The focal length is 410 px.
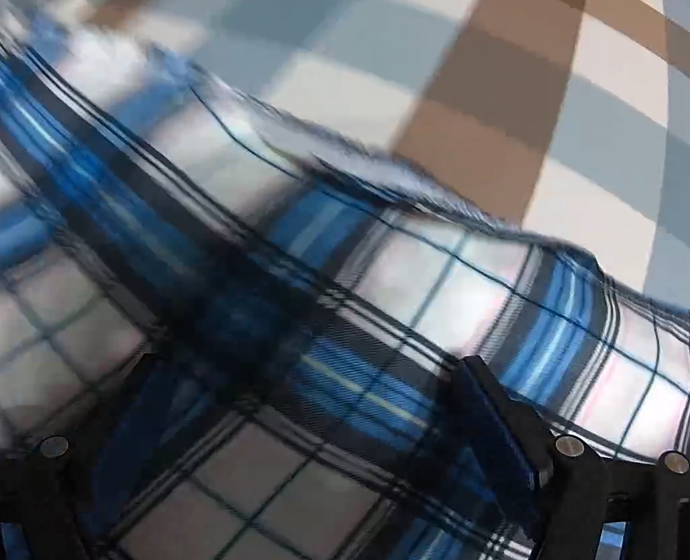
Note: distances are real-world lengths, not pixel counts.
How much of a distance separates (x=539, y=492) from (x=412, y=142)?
134mm

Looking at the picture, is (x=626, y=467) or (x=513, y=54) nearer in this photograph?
(x=626, y=467)

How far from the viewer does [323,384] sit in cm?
12.2

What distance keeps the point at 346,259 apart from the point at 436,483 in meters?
0.076

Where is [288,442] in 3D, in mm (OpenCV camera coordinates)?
(-16, 49, 118)

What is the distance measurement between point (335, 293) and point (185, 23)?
0.181m

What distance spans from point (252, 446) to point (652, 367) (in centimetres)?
14.2

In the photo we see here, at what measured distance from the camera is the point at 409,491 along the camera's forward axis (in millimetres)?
112

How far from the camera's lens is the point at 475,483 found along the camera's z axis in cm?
11.2

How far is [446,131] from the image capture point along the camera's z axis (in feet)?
0.526

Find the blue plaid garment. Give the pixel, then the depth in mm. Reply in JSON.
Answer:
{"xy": [369, 353], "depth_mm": 125}

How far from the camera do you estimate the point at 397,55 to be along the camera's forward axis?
0.172m

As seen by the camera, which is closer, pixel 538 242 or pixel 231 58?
pixel 538 242

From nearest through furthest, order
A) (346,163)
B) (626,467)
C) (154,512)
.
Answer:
(626,467) → (154,512) → (346,163)

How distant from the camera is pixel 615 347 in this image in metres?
0.123

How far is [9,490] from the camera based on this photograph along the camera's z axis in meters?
0.051

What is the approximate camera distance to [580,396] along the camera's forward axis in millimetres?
118

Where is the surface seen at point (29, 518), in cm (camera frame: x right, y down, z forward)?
(-4.9, 4.1, 4.4)

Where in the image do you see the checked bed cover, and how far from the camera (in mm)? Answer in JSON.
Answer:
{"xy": [536, 18], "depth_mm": 177}
